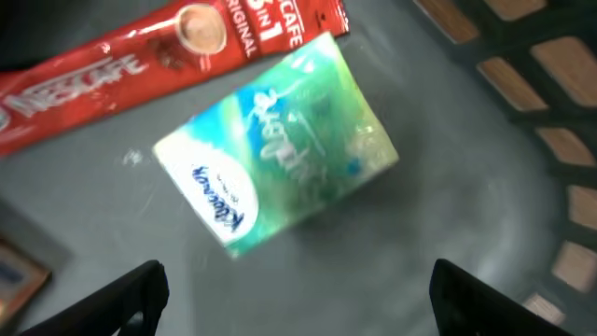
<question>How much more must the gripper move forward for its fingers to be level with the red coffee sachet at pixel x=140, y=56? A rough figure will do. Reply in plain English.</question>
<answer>Only counting the approach direction, the red coffee sachet at pixel x=140, y=56 is forward of the fingertip plane by 4 centimeters.</answer>
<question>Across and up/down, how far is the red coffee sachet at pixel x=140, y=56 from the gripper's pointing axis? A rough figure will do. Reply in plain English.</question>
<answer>Aligning the claw with the red coffee sachet at pixel x=140, y=56 in the end effector's frame takes 6 centimeters to the left and 6 centimeters up.</answer>
